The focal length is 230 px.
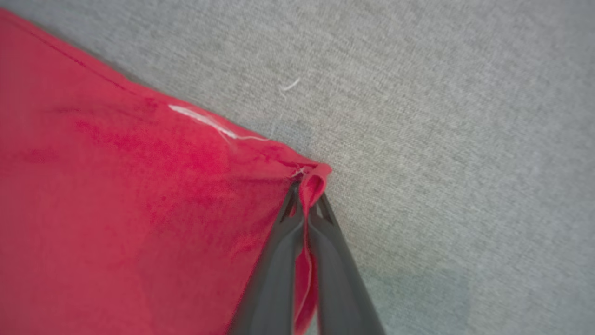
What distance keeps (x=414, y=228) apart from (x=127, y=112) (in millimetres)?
132

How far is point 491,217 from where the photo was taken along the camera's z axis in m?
0.10

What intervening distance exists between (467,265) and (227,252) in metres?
0.11

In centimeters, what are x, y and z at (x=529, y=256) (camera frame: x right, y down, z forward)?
(11.5, 4.4, 10.6)

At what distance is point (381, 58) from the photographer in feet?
0.32

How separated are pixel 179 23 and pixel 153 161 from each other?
59 millimetres

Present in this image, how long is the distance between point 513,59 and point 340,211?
4.28 inches

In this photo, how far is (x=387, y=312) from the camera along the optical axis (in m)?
0.10

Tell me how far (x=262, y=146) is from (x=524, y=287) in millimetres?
146

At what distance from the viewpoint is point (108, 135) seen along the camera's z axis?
0.298ft

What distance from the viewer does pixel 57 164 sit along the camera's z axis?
0.297 feet

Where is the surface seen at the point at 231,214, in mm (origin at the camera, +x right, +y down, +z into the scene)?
(-27, 20, 96)

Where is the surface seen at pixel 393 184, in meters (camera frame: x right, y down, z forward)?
(0.043, 0.008, 0.101)

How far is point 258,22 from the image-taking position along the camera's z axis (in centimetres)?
9.5

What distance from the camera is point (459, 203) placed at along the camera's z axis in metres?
0.10

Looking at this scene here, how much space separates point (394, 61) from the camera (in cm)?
9.9

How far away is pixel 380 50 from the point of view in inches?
3.87

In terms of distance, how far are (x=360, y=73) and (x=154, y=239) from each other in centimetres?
11.3
